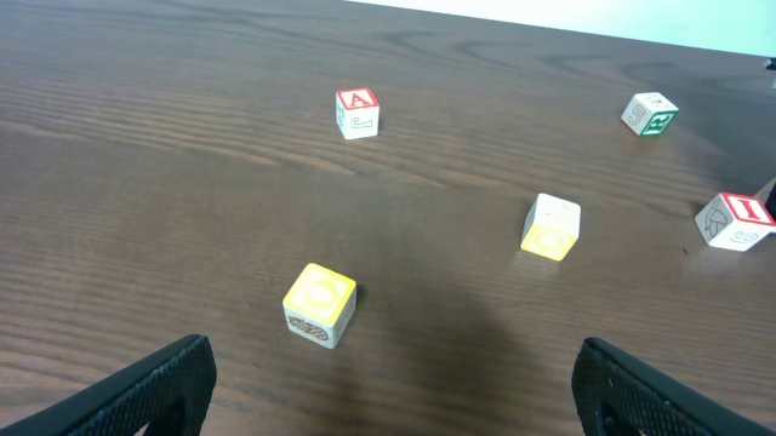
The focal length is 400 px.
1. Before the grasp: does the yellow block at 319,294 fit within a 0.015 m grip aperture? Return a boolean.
false
